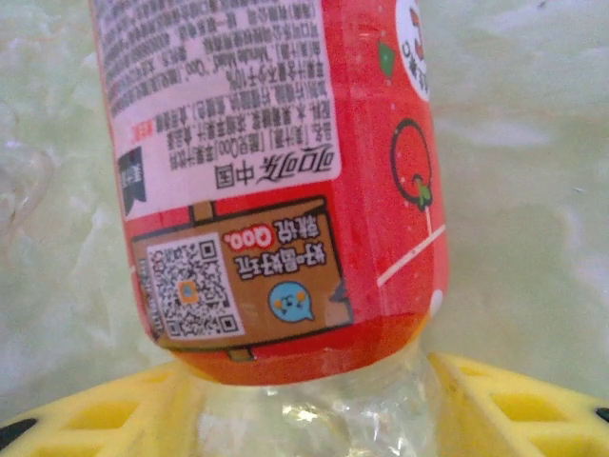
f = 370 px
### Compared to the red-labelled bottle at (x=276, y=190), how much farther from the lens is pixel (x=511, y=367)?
approximately 38 mm

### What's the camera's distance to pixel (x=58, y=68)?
approximately 153 mm

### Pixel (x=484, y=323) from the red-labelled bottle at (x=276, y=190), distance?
approximately 75 mm

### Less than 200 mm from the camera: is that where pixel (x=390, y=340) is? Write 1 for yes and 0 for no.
1

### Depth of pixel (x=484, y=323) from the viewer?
approximately 102 mm

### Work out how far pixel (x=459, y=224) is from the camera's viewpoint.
approximately 105 mm

